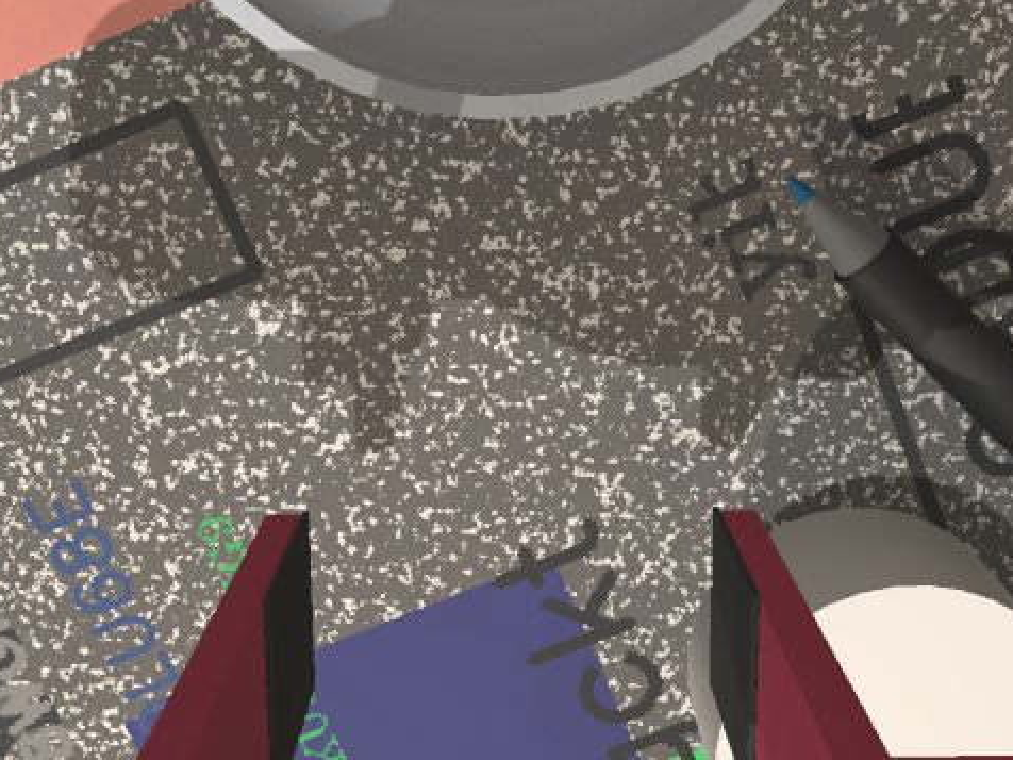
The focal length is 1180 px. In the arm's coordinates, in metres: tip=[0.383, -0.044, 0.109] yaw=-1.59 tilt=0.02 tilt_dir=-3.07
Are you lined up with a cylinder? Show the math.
Cylinder: at (918, 641)
Going straight down, the gripper lands at: (510, 449)
Error right in the image ≈ 0.058 m
Error up in the image ≈ -0.019 m
Image right, in the arm's axes = (cos(yaw), sin(yaw)) = (cos(-1.59), sin(-1.59)) = (-0.019, -1.000)
Image up, in the arm's axes = (-sin(yaw), cos(yaw)) = (1.000, -0.019)
Move = error right · image right + error up · image up = 0.058 · (-0.019, -1.000) + (-0.019) · (1.000, -0.019) = (-0.020, -0.058) m
Target = tip + move = (0.383, -0.044) + (-0.020, -0.058) = (0.363, -0.102) m
Distance to move = √((-0.020)² + (-0.058)²) = 0.061 m
Lined up (within 0.02 m)? 0.061 ≥ 0.02, so no
